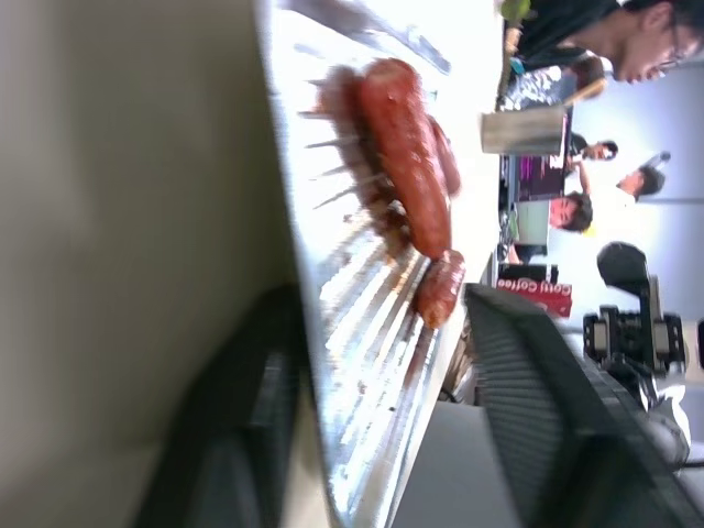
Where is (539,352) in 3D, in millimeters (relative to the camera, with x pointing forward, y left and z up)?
(69, -30, -14)

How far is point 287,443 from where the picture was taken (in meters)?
0.07

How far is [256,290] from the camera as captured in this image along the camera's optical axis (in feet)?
0.27

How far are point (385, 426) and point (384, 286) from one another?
0.04 meters

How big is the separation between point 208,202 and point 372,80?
6.2cm

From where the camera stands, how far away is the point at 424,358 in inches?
6.72

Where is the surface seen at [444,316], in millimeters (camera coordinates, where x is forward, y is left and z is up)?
(157, -33, -18)

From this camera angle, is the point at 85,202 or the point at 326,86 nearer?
the point at 85,202

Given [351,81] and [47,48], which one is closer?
[47,48]

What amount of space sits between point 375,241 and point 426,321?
0.05m

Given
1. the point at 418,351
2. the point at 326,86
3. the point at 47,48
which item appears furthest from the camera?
the point at 418,351

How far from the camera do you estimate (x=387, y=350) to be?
13.5 centimetres

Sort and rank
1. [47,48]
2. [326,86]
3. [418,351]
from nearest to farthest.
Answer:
1. [47,48]
2. [326,86]
3. [418,351]

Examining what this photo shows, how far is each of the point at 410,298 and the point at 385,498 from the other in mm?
66

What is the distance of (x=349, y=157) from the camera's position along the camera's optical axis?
11.1cm

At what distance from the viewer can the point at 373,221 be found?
0.13 m

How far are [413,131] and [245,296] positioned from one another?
0.07 meters

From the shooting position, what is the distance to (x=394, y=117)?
0.12m

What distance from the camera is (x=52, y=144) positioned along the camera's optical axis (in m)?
0.06

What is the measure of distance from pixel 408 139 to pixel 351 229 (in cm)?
3.2

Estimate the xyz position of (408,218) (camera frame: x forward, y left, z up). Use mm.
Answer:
(140, -18, 15)

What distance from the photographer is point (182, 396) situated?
67 millimetres

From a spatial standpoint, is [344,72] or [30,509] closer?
[30,509]
